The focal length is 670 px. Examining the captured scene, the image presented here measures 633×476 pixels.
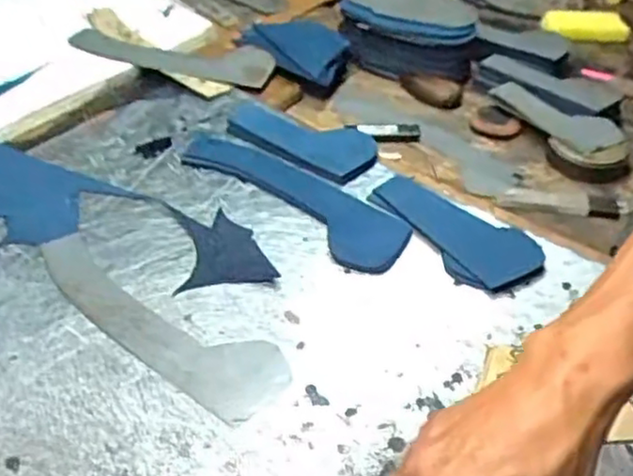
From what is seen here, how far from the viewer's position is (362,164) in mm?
624

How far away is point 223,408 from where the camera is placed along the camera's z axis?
43.8 centimetres

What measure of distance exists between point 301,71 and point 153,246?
309 mm

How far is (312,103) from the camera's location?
74.9 centimetres

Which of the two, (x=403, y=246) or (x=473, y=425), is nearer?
(x=473, y=425)

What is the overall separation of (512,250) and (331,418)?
21.2 centimetres

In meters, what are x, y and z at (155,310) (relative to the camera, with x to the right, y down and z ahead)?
(-0.119, 0.054, 0.497)

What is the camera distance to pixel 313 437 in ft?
1.391

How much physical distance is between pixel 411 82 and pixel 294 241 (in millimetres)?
308

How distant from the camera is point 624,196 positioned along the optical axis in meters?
0.646

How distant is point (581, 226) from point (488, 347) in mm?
199

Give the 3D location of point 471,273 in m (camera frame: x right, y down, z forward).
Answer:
(0.123, 0.028, 0.530)

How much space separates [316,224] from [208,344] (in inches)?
5.98

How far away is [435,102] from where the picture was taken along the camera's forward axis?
75.6cm

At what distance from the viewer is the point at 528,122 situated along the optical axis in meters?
0.724

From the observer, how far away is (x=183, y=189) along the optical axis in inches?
23.75

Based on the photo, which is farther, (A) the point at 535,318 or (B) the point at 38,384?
(A) the point at 535,318

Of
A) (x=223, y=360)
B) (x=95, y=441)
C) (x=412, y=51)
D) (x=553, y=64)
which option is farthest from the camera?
(x=553, y=64)

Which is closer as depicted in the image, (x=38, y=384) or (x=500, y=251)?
(x=38, y=384)

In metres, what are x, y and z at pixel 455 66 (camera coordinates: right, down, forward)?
(0.160, -0.198, 0.777)

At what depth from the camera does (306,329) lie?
48.8 centimetres

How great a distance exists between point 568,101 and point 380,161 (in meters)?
0.249

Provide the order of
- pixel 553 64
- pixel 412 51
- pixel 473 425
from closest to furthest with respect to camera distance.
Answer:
1. pixel 473 425
2. pixel 412 51
3. pixel 553 64
